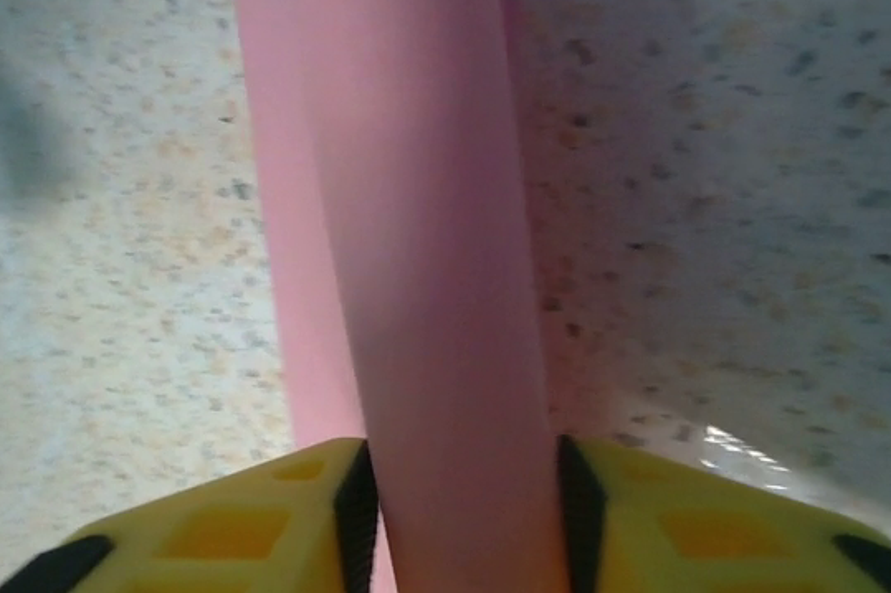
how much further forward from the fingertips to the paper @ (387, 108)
0.005 m
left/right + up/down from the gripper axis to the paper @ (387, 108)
left 0.010 m, then up 0.052 m
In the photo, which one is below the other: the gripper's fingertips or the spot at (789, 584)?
the spot at (789, 584)
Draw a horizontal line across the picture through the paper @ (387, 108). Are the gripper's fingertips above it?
no
